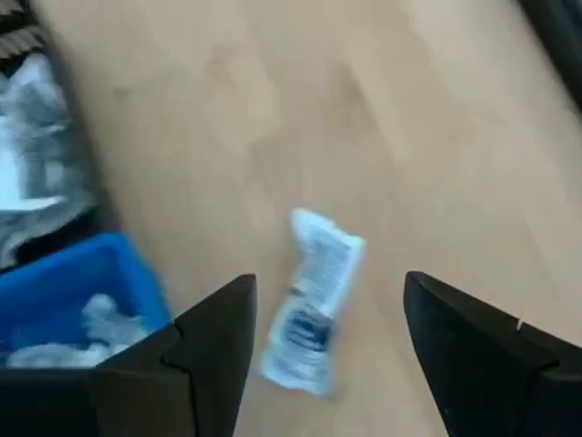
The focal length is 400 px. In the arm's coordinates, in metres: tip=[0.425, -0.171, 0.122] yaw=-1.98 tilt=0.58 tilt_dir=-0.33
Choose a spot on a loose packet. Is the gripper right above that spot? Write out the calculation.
Loose packet: pixel (312, 302)
Going straight down, the gripper lands at: (319, 296)
Offset right in the picture ≈ -0.003 m
Offset up in the picture ≈ -0.003 m
Picture right, in the arm's axes = (cos(yaw), sin(yaw)) = (cos(-1.98), sin(-1.98)) = (-0.398, -0.917)
Picture up, in the arm's axes = (-sin(yaw), cos(yaw)) = (0.917, -0.398)
Move = offset right * picture right + offset up * picture up = -0.003 * (-0.398, -0.917) + (-0.003) * (0.917, -0.398) = (-0.002, 0.004) m
Goal = tip + move = (0.425, -0.171) + (-0.002, 0.004) = (0.423, -0.167) m
Length of the move = sqrt((-0.002)^2 + 0.004^2) = 0.004 m
Lined up (within 0.02 m)? 0.004 < 0.02, so yes
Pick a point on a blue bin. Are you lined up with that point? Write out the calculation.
Blue bin: pixel (35, 308)
Going straight down, the gripper lands at: (319, 296)
Offset right in the picture ≈ -0.150 m
Offset up in the picture ≈ -0.008 m
Picture right, in the arm's axes = (cos(yaw), sin(yaw)) = (cos(-1.98), sin(-1.98)) = (-0.398, -0.917)
Picture up, in the arm's axes = (-sin(yaw), cos(yaw)) = (0.917, -0.398)
Move = offset right * picture right + offset up * picture up = -0.150 * (-0.398, -0.917) + (-0.008) * (0.917, -0.398) = (0.052, 0.141) m
Goal = tip + move = (0.425, -0.171) + (0.052, 0.141) = (0.477, -0.030) m
Length of the move = sqrt(0.052^2 + 0.141^2) = 0.150 m
Lined up (within 0.02 m)? 0.150 >= 0.02, so no
